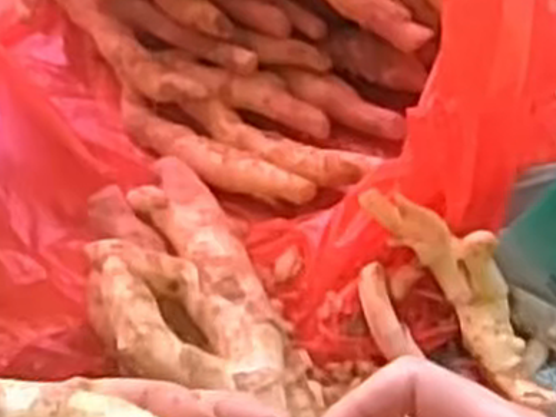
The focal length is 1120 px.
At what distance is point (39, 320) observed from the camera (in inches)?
19.01

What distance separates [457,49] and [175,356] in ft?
0.532

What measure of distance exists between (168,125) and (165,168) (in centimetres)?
3.3

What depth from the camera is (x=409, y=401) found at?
0.350m

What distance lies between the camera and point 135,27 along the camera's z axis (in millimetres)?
563

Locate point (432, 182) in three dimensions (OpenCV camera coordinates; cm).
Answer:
(6.5, -1.1, 46.3)

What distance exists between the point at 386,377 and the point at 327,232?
133 millimetres

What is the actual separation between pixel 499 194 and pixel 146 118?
0.183 metres

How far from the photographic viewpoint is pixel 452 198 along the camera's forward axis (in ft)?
1.509

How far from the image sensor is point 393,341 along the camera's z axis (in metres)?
0.444

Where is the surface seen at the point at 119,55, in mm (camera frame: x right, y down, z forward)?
(-74, -73, 550)

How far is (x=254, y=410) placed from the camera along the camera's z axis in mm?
351

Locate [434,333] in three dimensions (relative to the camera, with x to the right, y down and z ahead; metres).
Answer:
(0.065, 0.052, 0.460)

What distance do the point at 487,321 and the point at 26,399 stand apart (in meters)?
0.192

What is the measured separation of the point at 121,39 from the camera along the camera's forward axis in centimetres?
55.2

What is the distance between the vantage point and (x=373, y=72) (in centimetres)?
54.1

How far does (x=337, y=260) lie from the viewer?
0.474 metres

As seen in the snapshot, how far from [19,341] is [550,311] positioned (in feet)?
0.715
